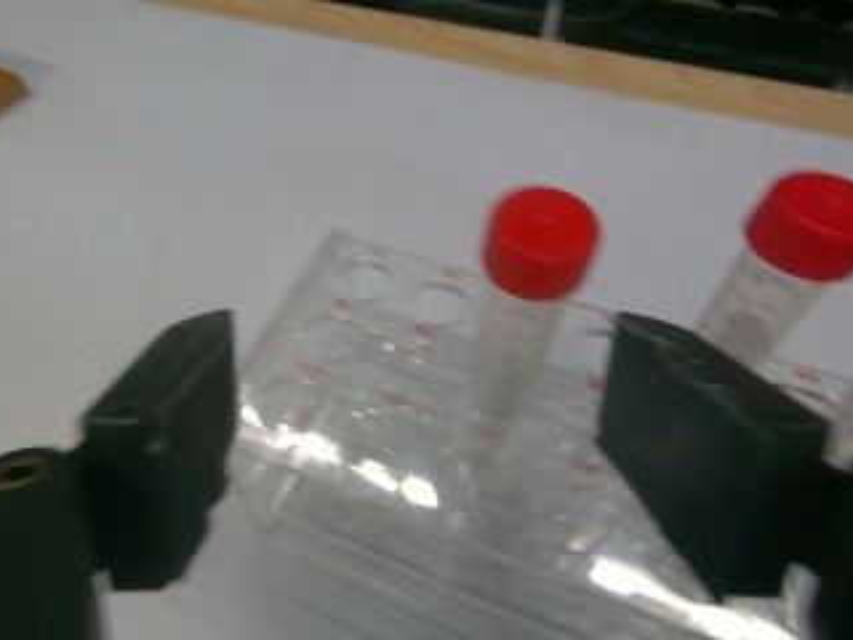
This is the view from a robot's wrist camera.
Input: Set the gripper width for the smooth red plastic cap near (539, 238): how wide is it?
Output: 1.8 centimeters
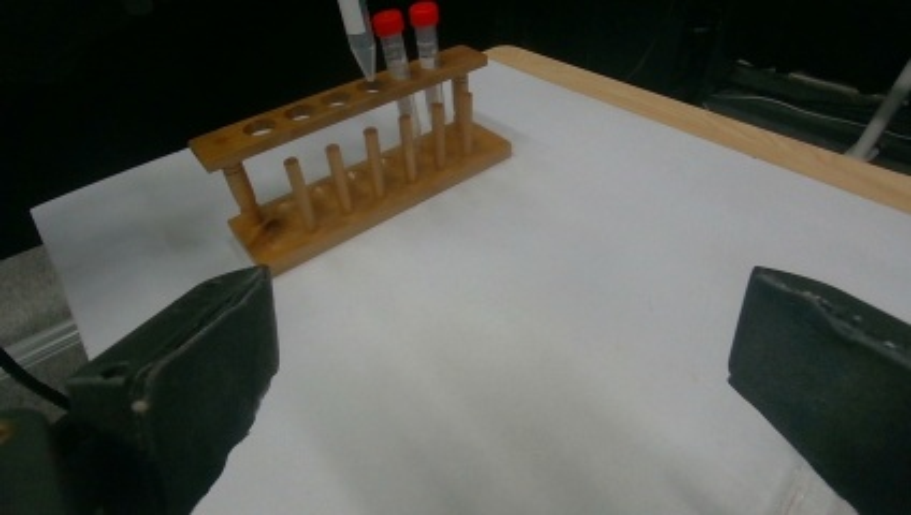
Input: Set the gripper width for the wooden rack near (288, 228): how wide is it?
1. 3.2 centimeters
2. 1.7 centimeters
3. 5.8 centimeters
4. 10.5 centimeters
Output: 4.
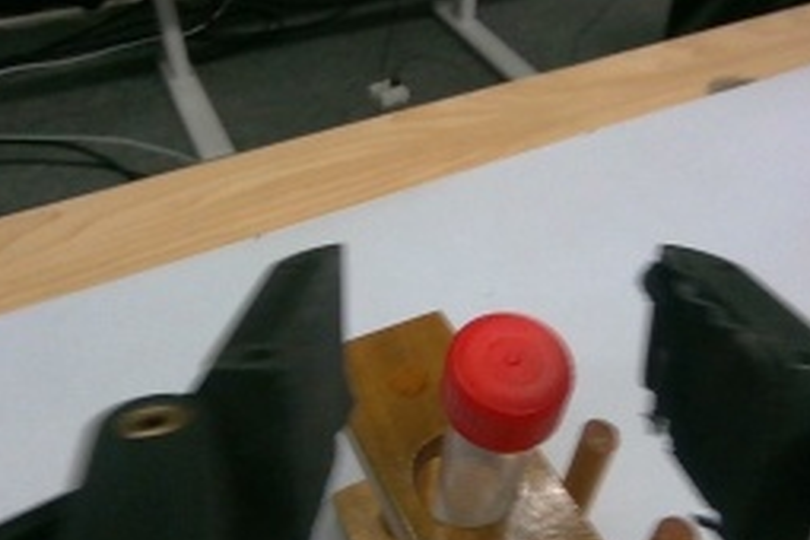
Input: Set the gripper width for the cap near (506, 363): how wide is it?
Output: 2.0 centimeters
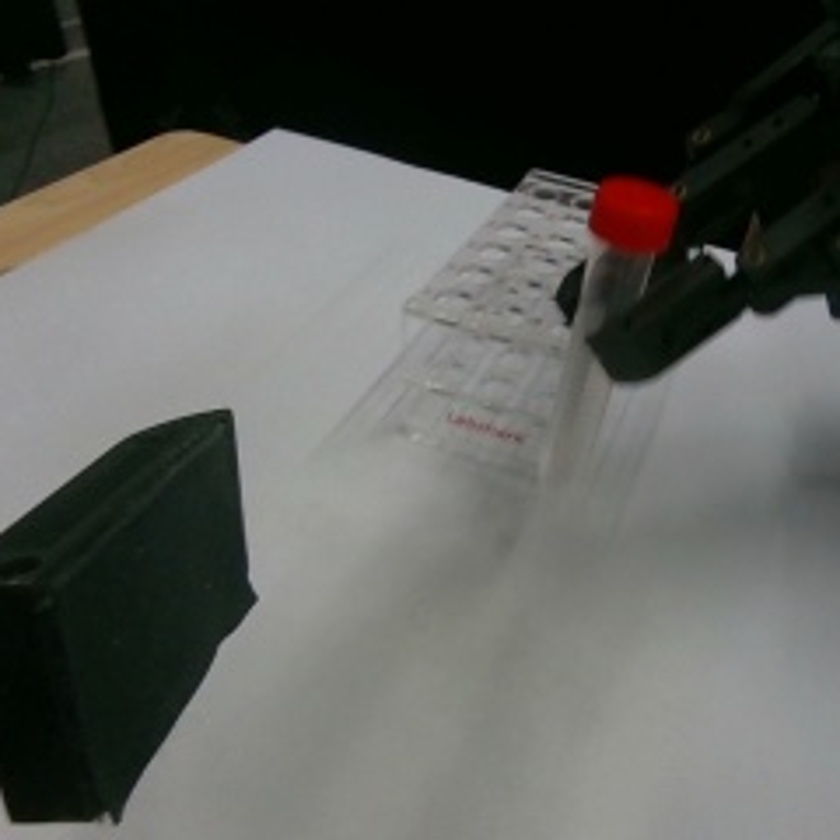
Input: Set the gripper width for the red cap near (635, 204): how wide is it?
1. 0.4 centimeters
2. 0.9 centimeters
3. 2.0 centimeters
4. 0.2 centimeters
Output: 3.
